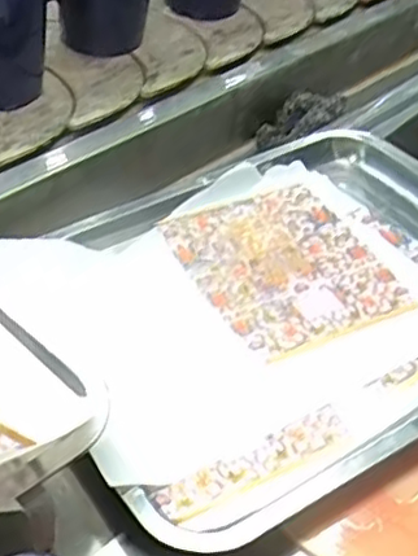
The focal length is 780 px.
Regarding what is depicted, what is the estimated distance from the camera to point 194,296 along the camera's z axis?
51.3 cm

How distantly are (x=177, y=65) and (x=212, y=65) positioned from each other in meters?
0.033

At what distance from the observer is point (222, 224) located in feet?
1.853

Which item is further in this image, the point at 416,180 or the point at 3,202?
the point at 416,180

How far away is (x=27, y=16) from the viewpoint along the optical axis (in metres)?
0.602

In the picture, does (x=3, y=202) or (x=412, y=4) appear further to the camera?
(x=412, y=4)

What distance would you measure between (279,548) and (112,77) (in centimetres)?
43.9

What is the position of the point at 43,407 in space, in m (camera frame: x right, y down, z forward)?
(-0.080, 0.063, 0.367)

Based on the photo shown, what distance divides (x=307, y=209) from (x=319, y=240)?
0.034 metres

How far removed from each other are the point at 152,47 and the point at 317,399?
406 mm

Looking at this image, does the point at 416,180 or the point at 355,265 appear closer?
the point at 355,265

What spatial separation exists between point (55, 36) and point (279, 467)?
1.574ft

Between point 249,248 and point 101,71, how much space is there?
0.779 ft

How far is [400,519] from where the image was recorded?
402 millimetres

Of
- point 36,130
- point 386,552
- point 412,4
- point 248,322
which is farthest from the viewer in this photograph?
point 412,4

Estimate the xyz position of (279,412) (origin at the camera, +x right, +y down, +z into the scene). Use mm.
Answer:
(41, 78, 444)

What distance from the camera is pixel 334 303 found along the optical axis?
51.9cm

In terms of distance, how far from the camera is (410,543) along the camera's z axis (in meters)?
0.392

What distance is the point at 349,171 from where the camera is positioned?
25.25 inches

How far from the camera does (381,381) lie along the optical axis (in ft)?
1.535

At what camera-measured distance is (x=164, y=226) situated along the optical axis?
0.558m

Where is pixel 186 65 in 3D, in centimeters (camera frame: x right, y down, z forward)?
(-2.1, -18.6, 70.0)

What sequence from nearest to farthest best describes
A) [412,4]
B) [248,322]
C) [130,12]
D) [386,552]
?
[386,552] → [248,322] → [130,12] → [412,4]
